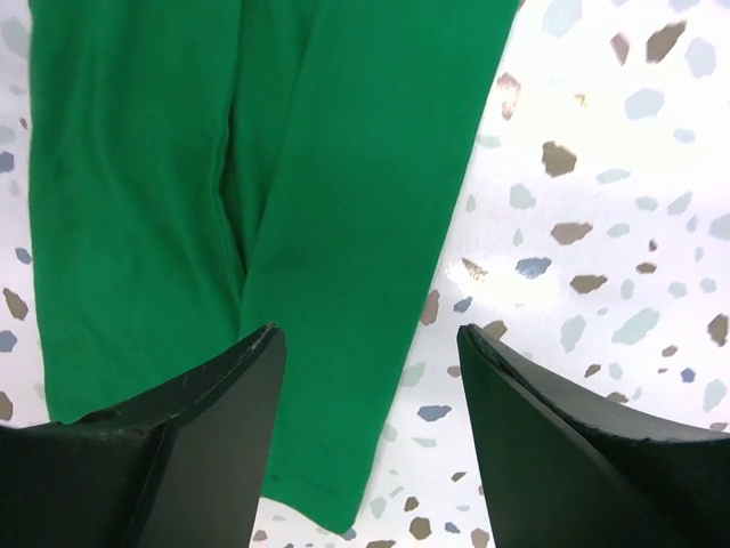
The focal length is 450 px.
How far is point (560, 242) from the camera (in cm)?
23.6
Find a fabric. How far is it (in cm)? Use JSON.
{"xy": [246, 166], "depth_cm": 21.9}
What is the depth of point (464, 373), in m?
0.143
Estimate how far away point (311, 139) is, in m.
0.215
